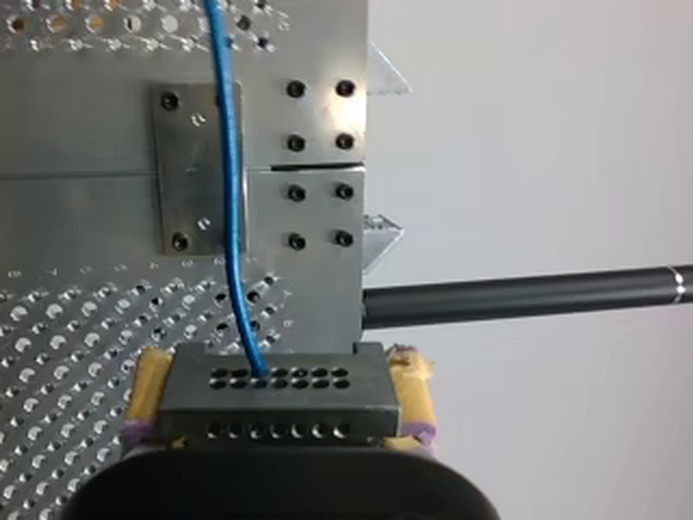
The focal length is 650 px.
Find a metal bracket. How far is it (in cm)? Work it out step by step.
Pixel: (182, 102)
Edge pixels: (182, 85), (197, 253)
Apparent span = √((197 - 182)² + (253 - 85)²) = 169 px
Actual span ≈ 9.6 cm
Depth = focal length · actual span / apparent span = 650 · 9.6 / 169 = 36.9 cm
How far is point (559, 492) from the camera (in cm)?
52.8
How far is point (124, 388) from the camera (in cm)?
41.3
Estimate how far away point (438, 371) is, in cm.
48.0
